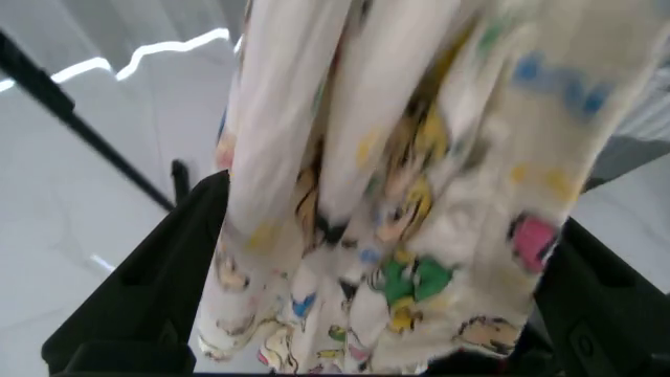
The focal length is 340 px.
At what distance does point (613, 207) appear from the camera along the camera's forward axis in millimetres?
899

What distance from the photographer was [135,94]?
1.137 metres

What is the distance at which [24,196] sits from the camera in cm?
96.2

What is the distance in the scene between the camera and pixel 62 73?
1.164 metres

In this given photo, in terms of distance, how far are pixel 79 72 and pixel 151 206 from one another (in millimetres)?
640

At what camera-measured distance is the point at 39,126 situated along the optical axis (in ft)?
3.537

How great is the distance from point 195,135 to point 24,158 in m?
0.510

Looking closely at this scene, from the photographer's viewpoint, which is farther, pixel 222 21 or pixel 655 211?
pixel 222 21

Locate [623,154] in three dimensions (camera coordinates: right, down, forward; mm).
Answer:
(584, -70, 670)

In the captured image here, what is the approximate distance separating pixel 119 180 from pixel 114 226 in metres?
0.145

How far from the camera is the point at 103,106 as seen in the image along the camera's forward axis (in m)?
1.117

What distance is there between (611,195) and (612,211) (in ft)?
0.158

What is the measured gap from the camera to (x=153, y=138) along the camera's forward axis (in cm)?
105.3

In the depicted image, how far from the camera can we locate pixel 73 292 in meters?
0.829

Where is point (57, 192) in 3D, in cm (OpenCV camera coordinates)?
(-78.0, 0.7, 96.7)

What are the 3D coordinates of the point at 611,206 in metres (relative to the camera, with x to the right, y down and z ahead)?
(0.753, 0.046, 0.900)

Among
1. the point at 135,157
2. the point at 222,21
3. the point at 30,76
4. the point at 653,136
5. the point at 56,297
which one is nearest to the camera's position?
the point at 30,76

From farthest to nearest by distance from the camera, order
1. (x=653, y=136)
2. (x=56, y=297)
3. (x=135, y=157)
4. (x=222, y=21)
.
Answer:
(x=222, y=21) > (x=135, y=157) > (x=56, y=297) > (x=653, y=136)

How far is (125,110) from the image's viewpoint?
110.6cm

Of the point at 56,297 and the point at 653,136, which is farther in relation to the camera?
the point at 56,297

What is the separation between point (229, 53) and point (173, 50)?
209 mm

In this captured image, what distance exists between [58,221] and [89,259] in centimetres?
16.3

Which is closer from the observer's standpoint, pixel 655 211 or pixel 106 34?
pixel 655 211
